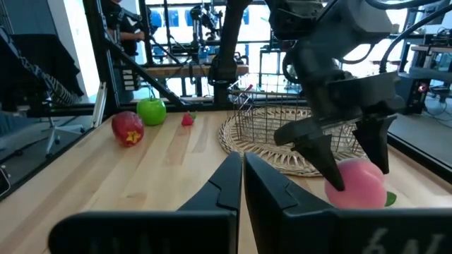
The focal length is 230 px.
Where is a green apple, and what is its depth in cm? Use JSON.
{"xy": [151, 109], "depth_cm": 61.9}
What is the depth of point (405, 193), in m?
0.341
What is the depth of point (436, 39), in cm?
292.5
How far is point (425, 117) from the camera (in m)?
3.011
